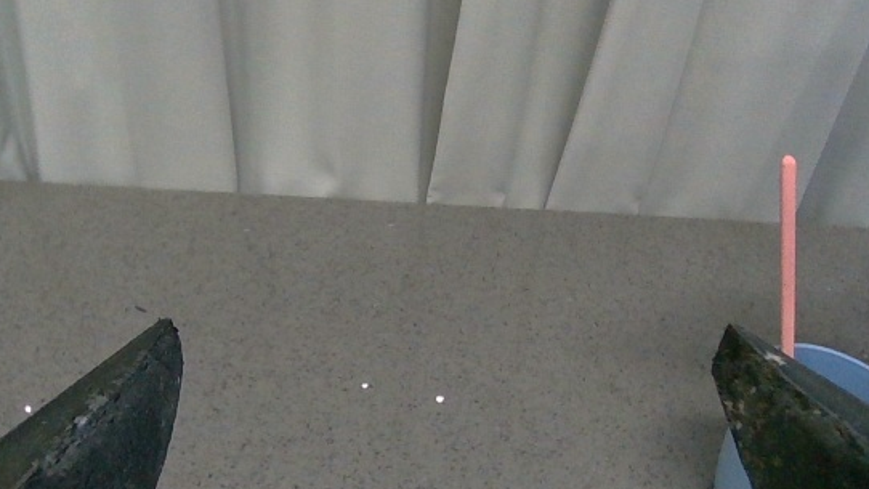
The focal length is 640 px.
- Estimate the camera's range to the cup. Report lengths in inches.
- The depth is 13.8 inches.
- What left-right and up-down translation of the end effector aligns it with the cup, leaving depth alone? Report lengths in inches.
- Move 10.0 inches to the right and 7.1 inches down.
